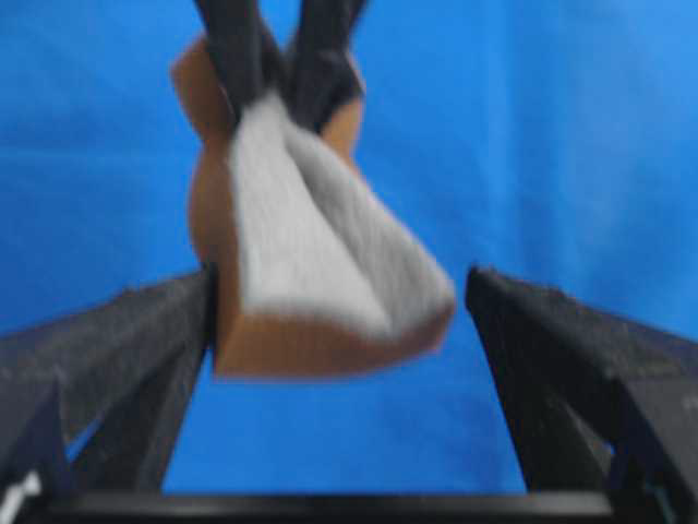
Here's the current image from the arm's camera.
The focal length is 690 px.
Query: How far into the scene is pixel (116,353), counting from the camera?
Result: 10.8 centimetres
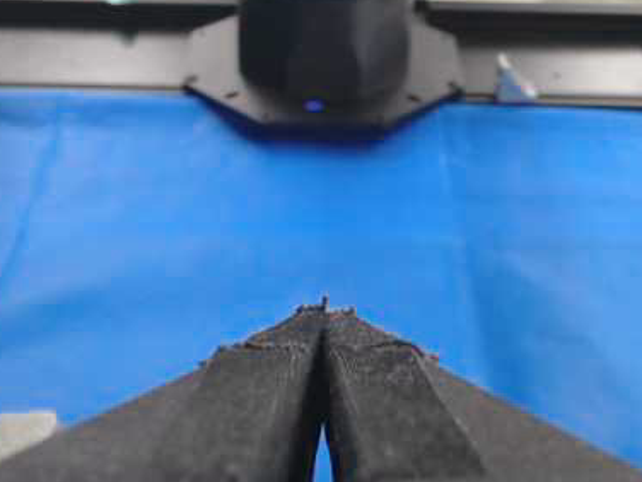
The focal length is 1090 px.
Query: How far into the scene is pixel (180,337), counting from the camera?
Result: 51.4 centimetres
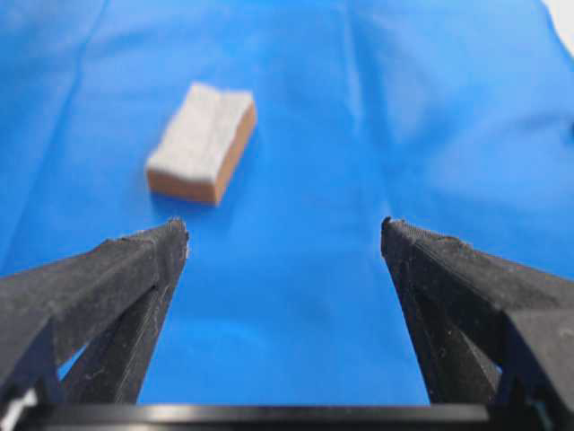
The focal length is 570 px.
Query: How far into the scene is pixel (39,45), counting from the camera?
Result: 58.1 centimetres
